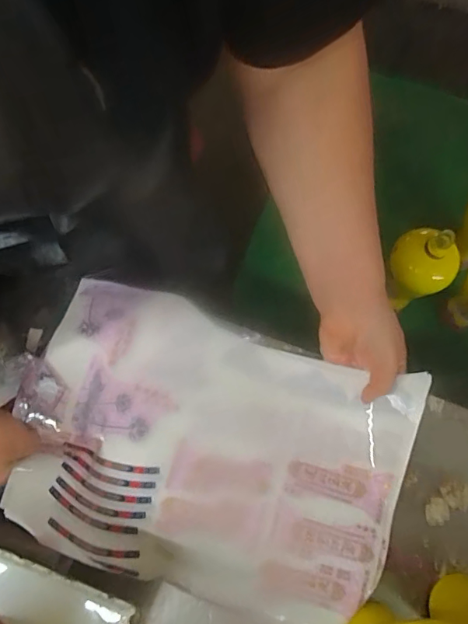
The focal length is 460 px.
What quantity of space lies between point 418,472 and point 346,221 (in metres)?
0.298

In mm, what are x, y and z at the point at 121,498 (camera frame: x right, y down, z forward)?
(-120, 200, 464)

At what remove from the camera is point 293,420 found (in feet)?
1.720

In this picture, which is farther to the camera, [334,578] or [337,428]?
[337,428]

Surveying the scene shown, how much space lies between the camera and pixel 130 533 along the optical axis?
17.84 inches

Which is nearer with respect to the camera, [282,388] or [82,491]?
[82,491]

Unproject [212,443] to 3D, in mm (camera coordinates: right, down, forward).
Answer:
(-25, 151, 511)

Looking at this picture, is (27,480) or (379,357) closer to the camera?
(27,480)

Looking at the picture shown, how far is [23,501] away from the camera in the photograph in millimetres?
387

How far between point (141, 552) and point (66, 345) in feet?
0.772

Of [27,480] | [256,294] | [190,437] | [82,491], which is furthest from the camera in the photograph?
[256,294]

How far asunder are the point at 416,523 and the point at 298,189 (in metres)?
0.376

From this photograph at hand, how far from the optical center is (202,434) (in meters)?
0.512

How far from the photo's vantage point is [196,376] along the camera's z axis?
53.2 centimetres

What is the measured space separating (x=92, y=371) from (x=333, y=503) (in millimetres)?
303

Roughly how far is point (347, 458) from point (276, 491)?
0.282 feet

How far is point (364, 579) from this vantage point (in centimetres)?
44.7

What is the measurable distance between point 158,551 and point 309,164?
1.293 feet

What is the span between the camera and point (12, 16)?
0.209m

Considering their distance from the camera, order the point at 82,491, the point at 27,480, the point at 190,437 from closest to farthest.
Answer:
the point at 27,480
the point at 82,491
the point at 190,437

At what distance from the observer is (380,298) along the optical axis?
0.455 meters

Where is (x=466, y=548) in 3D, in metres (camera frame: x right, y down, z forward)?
(0.256, 0.261, 0.490)

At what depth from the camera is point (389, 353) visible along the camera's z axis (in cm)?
46.6
